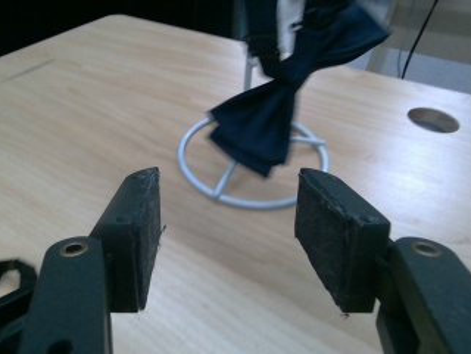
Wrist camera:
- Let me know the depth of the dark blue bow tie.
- 18.1 centimeters
